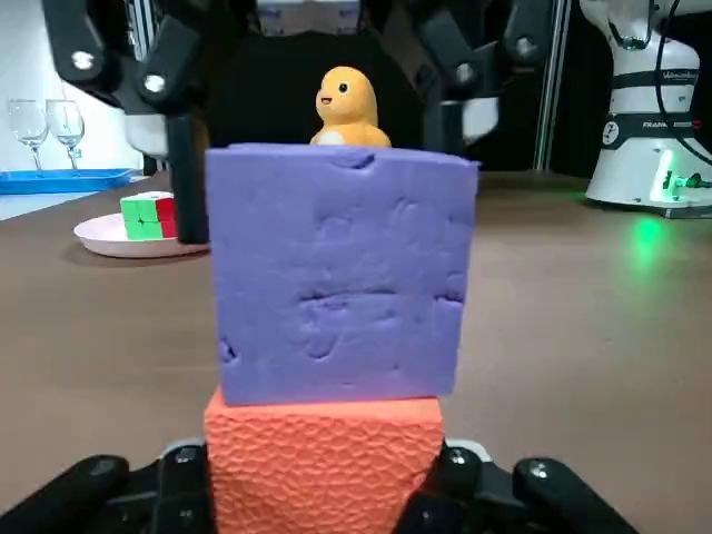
Input: What's the spatial distance between the purple block near 338,273 and the spot at pixel 273,305? Answer in a sentence.
Output: I get 1.6 cm.
Input: please estimate depth for the orange block near 323,438
Tell me briefly.
Output: Depth: 9.8 cm.
Input: Depth estimate for the purple block near 338,273, please. Tell me briefly.
Output: 9.1 cm from the camera.
Input: What depth does the camera see the spot at pixel 19,508 at? Tell me briefly.
Output: 8.7 cm.
Input: The small multi-coloured cube near 145,213 and the spot at pixel 611,117: which one is nearer to the camera? Answer in a sentence.
Output: The small multi-coloured cube near 145,213 is nearer.
Input: Need the farther of the spot at pixel 574,79 and the spot at pixel 326,396 from the camera. Answer in a sentence.
Output: The farther one is the spot at pixel 574,79.
